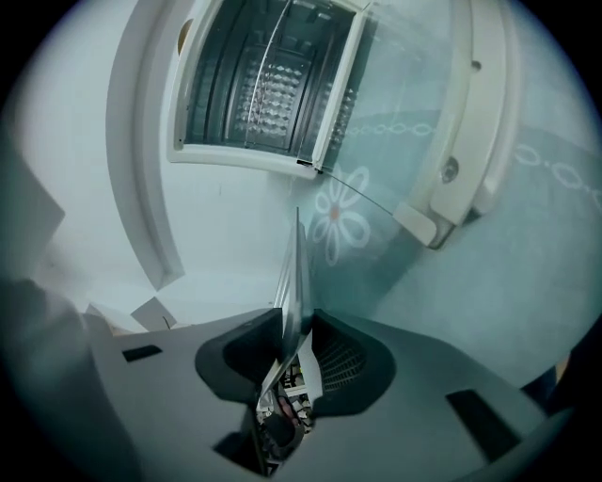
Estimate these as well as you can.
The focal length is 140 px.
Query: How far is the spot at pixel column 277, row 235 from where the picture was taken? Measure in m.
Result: 0.747 meters.
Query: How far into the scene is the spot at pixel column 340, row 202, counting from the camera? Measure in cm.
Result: 19.9 centimeters.
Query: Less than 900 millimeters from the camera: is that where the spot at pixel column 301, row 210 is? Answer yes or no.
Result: Yes.
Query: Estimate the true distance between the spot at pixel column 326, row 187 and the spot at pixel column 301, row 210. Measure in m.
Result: 0.128 meters.
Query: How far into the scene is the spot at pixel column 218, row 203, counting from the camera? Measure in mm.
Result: 567 millimeters.
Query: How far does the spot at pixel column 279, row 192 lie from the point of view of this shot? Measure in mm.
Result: 603 millimeters.
